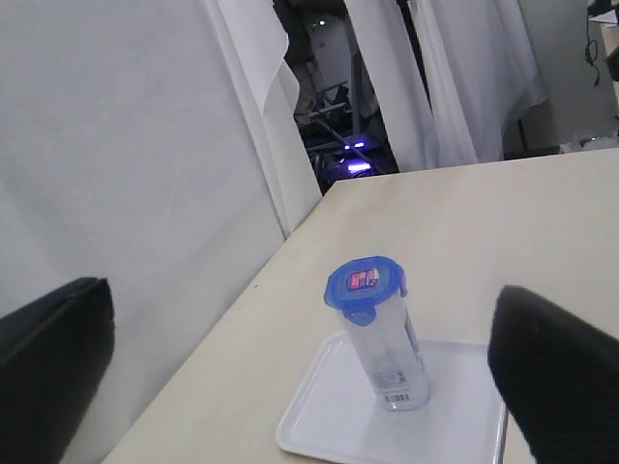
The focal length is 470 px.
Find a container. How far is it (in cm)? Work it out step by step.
Location: (389, 359)
Endpoints: (358, 259), (391, 410)
Apparent size = √((391 - 358)² + (410 - 259)²) = 155 px
Real size ≈ 18.8 cm
Distance from the camera = focal length · real size / apparent size = 470 · 18.8 / 155 = 57.0 cm
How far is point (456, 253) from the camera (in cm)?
80.1
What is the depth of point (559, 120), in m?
2.30
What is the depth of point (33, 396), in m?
0.08
